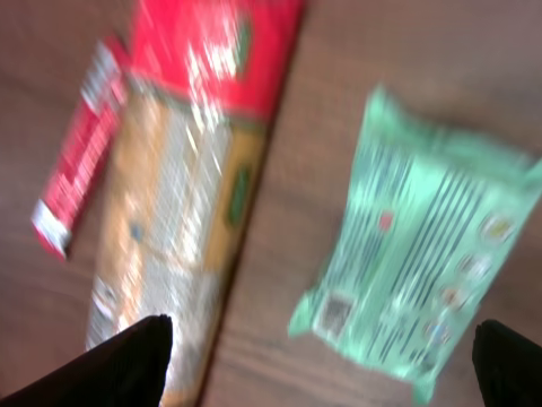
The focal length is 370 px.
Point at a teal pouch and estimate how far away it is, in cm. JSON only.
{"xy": [446, 188], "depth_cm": 14.6}
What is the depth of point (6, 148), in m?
0.265
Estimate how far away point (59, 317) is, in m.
0.277
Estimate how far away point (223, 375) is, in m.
0.233
